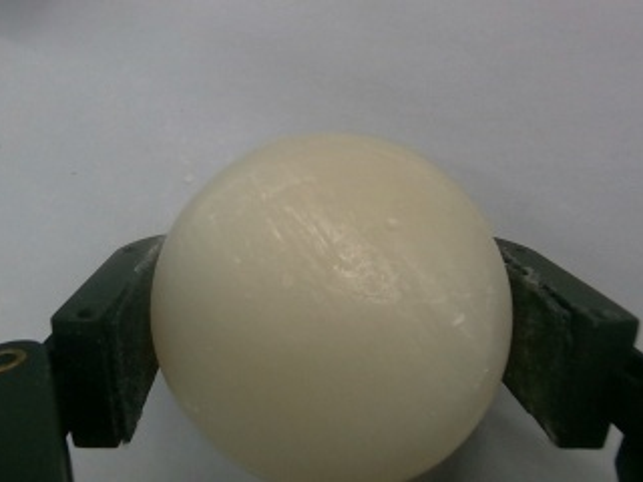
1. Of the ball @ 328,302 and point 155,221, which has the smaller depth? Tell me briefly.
Measured from the camera, the closer of the ball @ 328,302 and point 155,221 is the ball @ 328,302.
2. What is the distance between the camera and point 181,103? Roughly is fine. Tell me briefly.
The distance from the camera to point 181,103 is 12cm.
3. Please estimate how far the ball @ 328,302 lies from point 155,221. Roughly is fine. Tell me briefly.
The vector from the ball @ 328,302 to point 155,221 has a length of 7cm.
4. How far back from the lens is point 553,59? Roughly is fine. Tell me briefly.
The depth of point 553,59 is 12cm.
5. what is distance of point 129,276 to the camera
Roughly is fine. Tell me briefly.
Point 129,276 lies at roughly 8cm from the camera.
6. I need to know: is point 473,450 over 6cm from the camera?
Yes.
